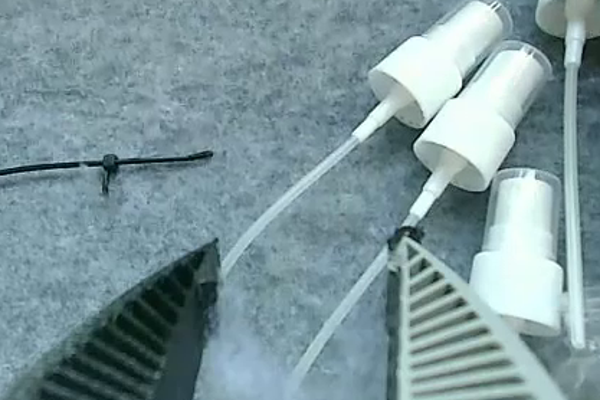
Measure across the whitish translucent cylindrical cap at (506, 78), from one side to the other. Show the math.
Real size ≈ 1.6 cm
Edges: (485, 64), (534, 97)
Size in the image = √((534 − 485)² + (97 − 64)²) = 59 px
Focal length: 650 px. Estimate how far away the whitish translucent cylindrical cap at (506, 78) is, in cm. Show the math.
Depth = focal length × real size / size in the image = 650 × 1.6 / 59 = 17.6 cm
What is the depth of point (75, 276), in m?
0.208
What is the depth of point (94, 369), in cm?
9.8
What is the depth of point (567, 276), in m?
0.167
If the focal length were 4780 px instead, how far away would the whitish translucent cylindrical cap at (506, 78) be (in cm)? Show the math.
Depth = focal length × real size / size in the image = 4780 × 1.6 / 59 = 129.6 cm
